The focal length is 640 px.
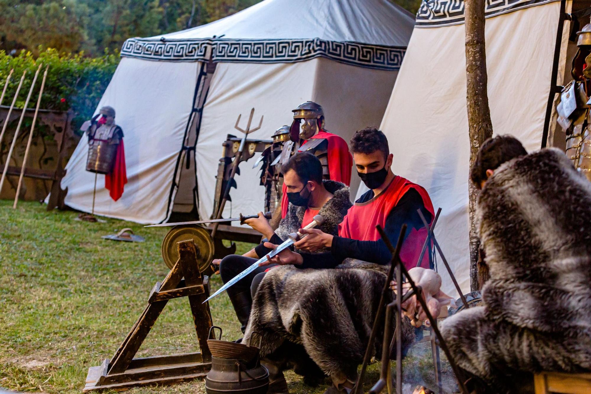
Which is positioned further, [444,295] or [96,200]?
[96,200]

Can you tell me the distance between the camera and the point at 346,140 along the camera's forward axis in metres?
7.61

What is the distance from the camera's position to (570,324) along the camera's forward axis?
1738 millimetres

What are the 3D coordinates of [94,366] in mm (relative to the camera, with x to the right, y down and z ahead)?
(-1093, 922, 3479)

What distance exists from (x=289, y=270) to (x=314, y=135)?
1982mm

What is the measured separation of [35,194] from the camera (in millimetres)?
10969

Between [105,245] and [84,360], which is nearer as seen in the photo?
[84,360]

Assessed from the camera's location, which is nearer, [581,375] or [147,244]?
[581,375]

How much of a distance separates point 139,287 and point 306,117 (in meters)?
2.14

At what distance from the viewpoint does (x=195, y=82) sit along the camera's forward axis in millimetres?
8633

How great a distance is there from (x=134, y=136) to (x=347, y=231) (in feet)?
21.6

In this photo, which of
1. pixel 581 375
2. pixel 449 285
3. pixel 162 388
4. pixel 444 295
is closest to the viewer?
pixel 581 375

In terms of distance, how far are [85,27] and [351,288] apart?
637 inches

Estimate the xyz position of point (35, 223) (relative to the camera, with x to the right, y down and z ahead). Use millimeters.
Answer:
(-3257, 336, 8016)

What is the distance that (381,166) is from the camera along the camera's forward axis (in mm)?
3033

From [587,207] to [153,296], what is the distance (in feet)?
7.12

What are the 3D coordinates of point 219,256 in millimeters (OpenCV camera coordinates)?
(-743, 587, 6305)

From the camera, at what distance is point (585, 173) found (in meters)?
3.10

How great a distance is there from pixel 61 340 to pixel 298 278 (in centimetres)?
190

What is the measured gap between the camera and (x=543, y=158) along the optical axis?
1813 millimetres

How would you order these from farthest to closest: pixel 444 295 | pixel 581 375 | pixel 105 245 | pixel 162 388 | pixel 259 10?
pixel 259 10
pixel 105 245
pixel 162 388
pixel 444 295
pixel 581 375

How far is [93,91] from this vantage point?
11.5 metres

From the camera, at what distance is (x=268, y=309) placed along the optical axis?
2.96 meters
